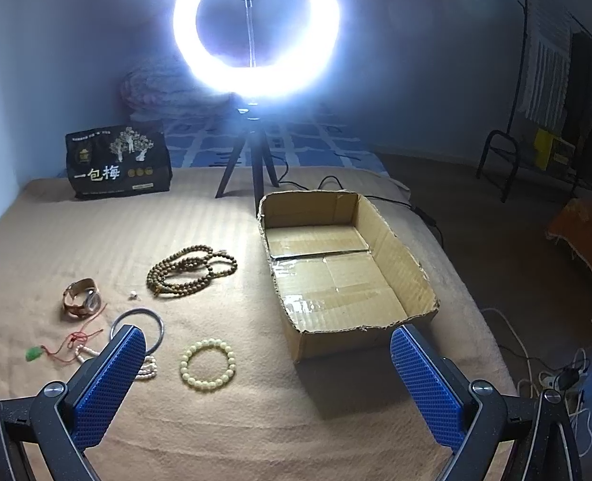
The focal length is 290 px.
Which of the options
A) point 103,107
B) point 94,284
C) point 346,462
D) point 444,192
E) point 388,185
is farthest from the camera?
point 444,192

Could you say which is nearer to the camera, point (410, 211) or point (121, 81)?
point (410, 211)

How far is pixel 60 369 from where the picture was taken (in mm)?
224

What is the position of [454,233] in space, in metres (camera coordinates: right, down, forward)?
(0.679, -0.029, 1.114)

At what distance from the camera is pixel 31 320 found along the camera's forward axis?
0.854 ft

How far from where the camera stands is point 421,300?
0.312 metres

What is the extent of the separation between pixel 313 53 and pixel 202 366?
0.442 m

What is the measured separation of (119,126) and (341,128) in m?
0.834

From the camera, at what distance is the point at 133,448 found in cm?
18.3

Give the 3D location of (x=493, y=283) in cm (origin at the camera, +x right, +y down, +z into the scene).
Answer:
(72.7, 15.3, 88.0)

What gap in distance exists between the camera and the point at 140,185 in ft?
1.732

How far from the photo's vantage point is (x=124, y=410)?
212mm

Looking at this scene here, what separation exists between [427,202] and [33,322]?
1470 mm

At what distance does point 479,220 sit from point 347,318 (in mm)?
1243

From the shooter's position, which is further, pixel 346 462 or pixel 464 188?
pixel 464 188

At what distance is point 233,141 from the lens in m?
0.861

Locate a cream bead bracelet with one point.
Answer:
(208, 365)

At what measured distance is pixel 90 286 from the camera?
1.055 feet
